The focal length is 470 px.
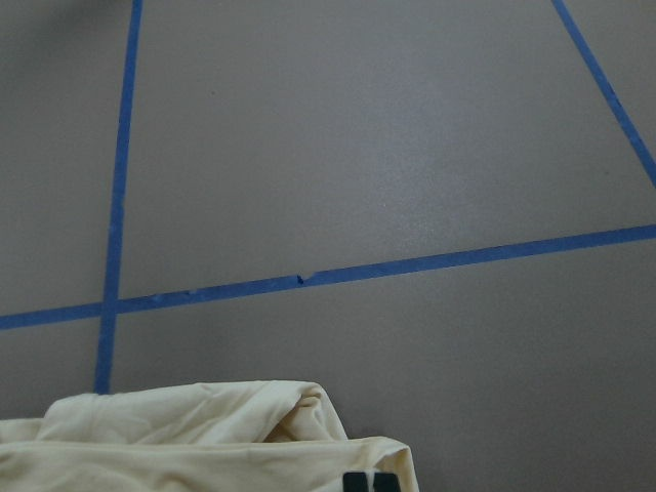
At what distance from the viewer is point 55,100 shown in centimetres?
40.8

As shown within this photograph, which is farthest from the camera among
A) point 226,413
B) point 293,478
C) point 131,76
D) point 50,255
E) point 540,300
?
point 131,76

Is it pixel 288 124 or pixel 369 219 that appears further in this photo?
pixel 288 124

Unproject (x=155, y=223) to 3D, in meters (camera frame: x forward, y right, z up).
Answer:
(0.344, -0.126, 0.015)

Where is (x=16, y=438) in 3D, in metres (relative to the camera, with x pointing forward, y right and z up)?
(0.259, -0.172, -0.107)

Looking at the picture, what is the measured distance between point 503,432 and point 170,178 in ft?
0.940

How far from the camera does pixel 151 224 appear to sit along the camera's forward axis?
343 mm

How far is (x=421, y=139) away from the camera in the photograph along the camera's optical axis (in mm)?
372

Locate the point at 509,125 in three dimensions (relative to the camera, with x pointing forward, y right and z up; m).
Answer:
(0.375, 0.143, 0.094)

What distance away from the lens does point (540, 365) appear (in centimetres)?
28.6

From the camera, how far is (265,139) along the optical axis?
37.8 cm

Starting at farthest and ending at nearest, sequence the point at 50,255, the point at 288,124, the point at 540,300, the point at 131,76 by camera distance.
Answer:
the point at 131,76, the point at 288,124, the point at 50,255, the point at 540,300

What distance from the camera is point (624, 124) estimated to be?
37.1cm

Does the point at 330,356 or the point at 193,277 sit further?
the point at 193,277

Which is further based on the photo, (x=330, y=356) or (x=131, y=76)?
(x=131, y=76)

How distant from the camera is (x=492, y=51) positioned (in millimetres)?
416

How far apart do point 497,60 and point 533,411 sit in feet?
0.955

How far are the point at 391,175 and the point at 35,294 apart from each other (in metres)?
0.263

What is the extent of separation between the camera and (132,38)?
44.4 centimetres

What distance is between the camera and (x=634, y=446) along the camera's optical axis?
262 millimetres

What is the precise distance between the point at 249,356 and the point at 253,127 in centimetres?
18.8

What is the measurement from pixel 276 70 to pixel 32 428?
0.321 m

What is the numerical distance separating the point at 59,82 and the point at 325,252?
0.294 meters
